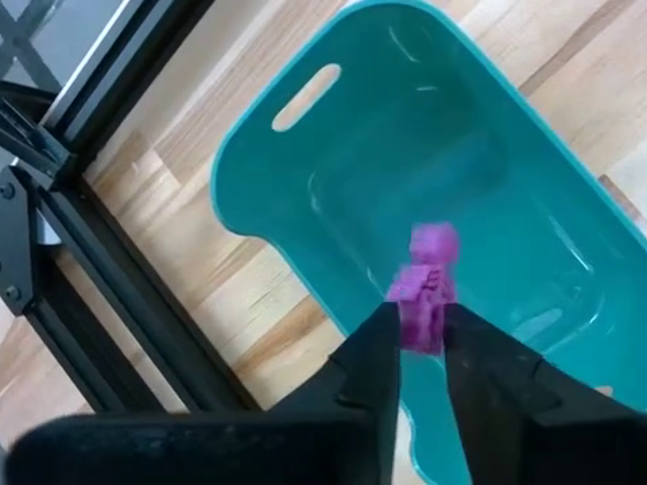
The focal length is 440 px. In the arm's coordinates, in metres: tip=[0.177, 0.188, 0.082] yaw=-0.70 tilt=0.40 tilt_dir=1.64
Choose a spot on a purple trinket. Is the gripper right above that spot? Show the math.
Purple trinket: at (422, 286)
Going straight down, the gripper lands at: (422, 322)
Gap right in the picture ≈ 0.000 m
Gap up in the picture ≈ 0.009 m
Picture right, in the arm's axes = (cos(yaw), sin(yaw)) = (cos(-0.70), sin(-0.70)) = (0.765, -0.644)
Picture up, in the arm's axes = (-sin(yaw), cos(yaw)) = (0.644, 0.765)
Move = gap right × picture right + gap up × picture up = 0.000 × (0.765, -0.644) + 0.009 × (0.644, 0.765) = (0.006, 0.007) m
Target = tip + move = (0.177, 0.188) + (0.006, 0.007) = (0.183, 0.195) m
Distance to move = √(0.006² + 0.007²) = 0.009 m
Lined up (within 0.02 m)? 0.009 < 0.02, so yes
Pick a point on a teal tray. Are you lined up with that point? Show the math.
Teal tray: at (351, 148)
Going straight down, the gripper lands at: (422, 322)
Gap right in the picture ≈ -0.050 m
Gap up in the picture ≈ 0.057 m
Picture right, in the arm's axes = (cos(yaw), sin(yaw)) = (cos(-0.70), sin(-0.70)) = (0.765, -0.644)
Picture up, in the arm's axes = (-sin(yaw), cos(yaw)) = (0.644, 0.765)
Move = gap right × picture right + gap up × picture up = -0.050 × (0.765, -0.644) + 0.057 × (0.644, 0.765) = (-0.002, 0.076) m
Target = tip + move = (0.177, 0.188) + (-0.002, 0.076) = (0.175, 0.264) m
Distance to move = √((-0.002)² + 0.076²) = 0.076 m
Lined up (within 0.02 m)? 0.076 ≥ 0.02, so no
